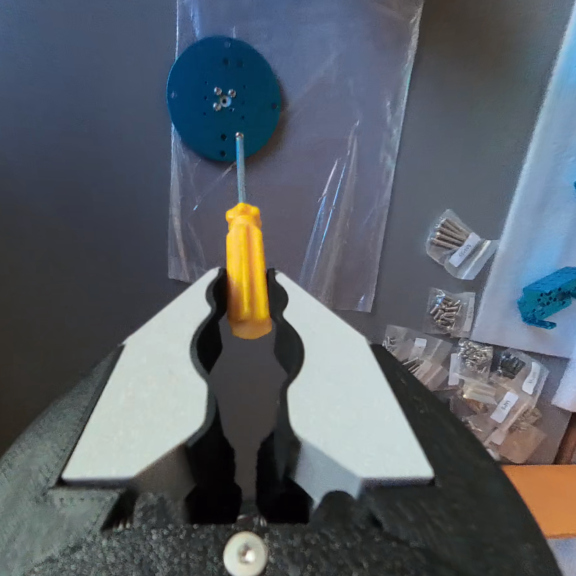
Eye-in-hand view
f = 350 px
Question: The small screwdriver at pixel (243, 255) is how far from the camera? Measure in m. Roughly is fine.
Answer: Approximately 0.14 meters.

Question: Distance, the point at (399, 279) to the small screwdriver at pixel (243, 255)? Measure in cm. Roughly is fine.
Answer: Approximately 20 centimeters.

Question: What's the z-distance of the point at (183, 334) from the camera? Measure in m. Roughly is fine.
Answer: Approximately 0.09 meters.

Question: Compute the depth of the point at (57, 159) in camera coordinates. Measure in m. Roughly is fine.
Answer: Approximately 0.24 meters.

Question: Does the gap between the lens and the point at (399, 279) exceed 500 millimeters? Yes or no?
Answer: No.

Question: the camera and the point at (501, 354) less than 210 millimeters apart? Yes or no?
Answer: No.

